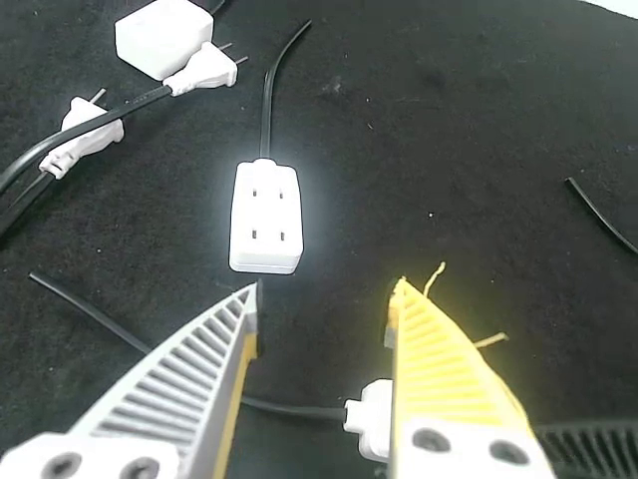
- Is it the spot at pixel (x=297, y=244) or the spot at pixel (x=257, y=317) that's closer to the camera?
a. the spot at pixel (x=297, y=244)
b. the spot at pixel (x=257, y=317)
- b. the spot at pixel (x=257, y=317)
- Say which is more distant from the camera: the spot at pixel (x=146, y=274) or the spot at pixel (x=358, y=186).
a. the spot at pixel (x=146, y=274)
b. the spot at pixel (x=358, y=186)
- b. the spot at pixel (x=358, y=186)
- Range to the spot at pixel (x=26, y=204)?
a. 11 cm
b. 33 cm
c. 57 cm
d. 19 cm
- d. 19 cm
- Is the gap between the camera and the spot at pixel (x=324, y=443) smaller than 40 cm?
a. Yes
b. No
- a. Yes
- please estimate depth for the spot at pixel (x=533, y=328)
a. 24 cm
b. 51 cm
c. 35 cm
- a. 24 cm
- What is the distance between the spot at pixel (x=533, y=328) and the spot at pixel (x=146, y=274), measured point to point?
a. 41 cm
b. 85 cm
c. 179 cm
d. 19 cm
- d. 19 cm
